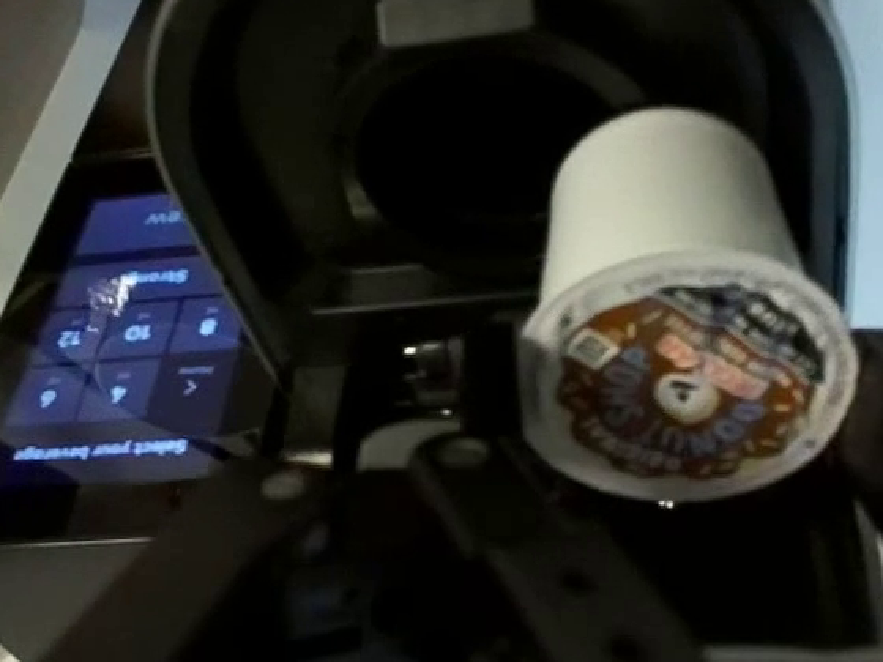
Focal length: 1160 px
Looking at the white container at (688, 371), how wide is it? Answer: Approximately 43 mm.
